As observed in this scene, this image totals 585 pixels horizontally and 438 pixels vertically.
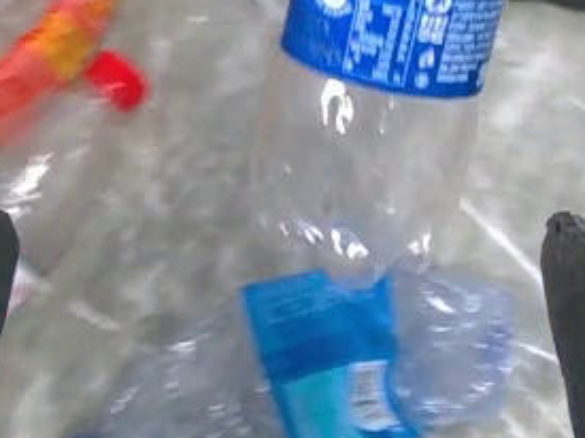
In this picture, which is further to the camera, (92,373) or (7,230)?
(92,373)

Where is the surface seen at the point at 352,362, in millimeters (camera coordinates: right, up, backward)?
(24, -56, -374)

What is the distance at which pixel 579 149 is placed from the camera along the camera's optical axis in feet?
1.395

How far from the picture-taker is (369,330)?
1.217 feet

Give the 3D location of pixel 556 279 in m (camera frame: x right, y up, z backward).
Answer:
(0.041, -0.009, -0.143)

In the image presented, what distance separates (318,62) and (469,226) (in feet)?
0.643

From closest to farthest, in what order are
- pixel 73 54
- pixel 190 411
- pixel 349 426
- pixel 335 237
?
pixel 335 237, pixel 349 426, pixel 190 411, pixel 73 54

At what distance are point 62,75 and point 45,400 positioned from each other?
0.156m

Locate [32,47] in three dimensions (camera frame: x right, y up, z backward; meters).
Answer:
(-0.125, 0.083, -0.439)

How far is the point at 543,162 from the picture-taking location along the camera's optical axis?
0.427m

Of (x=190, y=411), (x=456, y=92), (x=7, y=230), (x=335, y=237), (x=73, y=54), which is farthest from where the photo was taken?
(x=73, y=54)

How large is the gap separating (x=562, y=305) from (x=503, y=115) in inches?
12.24

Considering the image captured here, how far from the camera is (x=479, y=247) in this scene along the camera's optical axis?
0.419 m

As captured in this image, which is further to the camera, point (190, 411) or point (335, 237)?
point (190, 411)

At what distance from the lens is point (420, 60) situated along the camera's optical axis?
240mm

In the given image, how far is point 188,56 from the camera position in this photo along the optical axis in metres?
0.484

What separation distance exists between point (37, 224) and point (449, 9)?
25.7 cm

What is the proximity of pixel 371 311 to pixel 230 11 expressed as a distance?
0.199 metres

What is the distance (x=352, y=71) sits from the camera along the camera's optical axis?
9.60 inches

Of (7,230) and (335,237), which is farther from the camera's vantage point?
(335,237)

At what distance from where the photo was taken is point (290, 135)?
10.33 inches

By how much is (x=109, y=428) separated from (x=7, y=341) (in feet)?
0.273

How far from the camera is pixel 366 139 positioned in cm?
25.3
